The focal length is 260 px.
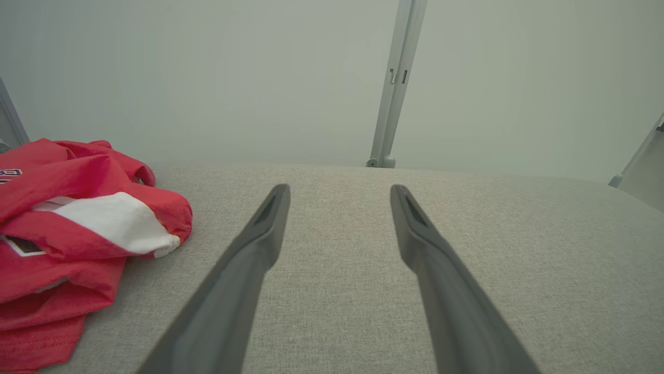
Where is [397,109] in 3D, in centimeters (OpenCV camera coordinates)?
(18.7, -19.8, 72.5)

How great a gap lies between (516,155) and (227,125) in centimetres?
91.6

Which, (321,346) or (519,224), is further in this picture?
(519,224)

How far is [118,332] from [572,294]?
42.5cm

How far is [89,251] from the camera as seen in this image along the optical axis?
175 mm

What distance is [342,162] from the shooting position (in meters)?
0.782

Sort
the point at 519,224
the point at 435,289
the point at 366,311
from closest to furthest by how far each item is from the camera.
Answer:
the point at 435,289
the point at 366,311
the point at 519,224

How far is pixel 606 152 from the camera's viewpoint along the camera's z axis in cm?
85.7

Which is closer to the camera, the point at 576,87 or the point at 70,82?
the point at 70,82

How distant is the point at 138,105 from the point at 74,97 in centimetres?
15.6

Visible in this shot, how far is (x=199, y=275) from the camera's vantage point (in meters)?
0.235

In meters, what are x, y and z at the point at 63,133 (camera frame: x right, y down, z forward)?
(-0.725, -0.122, 0.651)

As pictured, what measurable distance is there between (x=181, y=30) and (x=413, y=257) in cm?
71.2

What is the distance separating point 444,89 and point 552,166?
53.1cm

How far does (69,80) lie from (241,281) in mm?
854

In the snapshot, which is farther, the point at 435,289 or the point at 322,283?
the point at 322,283

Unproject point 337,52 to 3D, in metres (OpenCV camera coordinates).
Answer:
(0.014, -0.313, 0.627)

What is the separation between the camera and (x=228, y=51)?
60.0cm

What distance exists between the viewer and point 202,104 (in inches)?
25.82

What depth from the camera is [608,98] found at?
75.2 centimetres

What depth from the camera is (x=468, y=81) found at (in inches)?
27.60

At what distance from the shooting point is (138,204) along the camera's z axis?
0.665 feet

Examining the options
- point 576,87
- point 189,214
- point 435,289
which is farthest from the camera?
point 576,87
